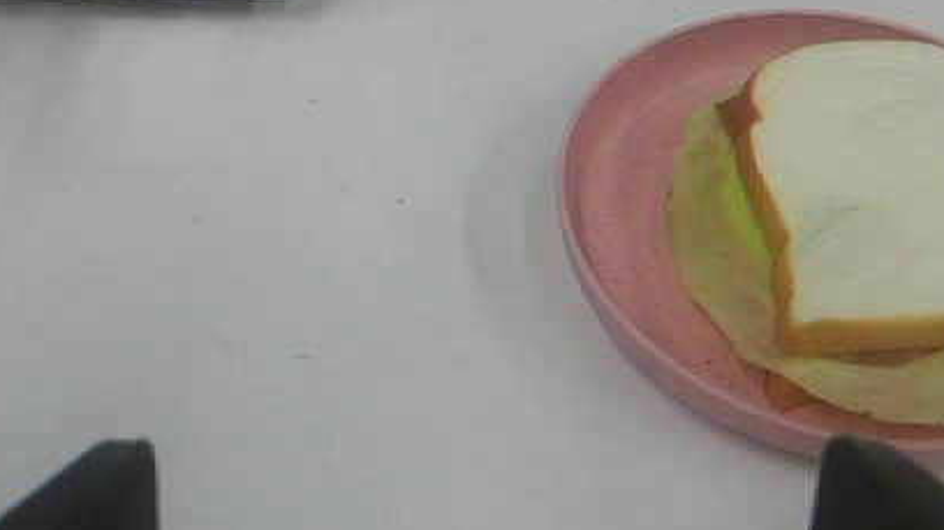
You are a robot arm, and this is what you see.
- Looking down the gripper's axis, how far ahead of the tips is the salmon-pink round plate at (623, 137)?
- 350 millimeters
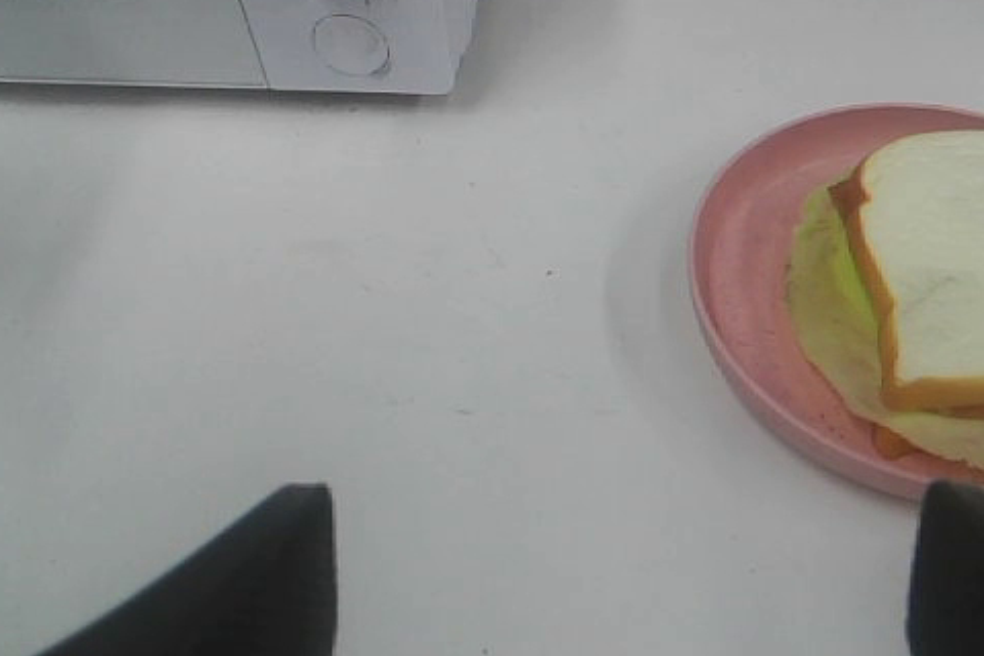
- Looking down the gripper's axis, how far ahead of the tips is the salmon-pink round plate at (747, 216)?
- 350 millimeters
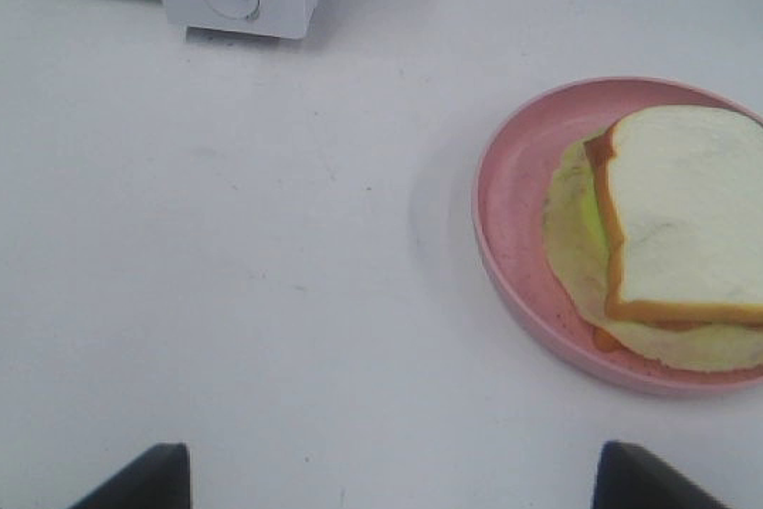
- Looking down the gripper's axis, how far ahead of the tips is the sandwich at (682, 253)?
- 241 millimeters
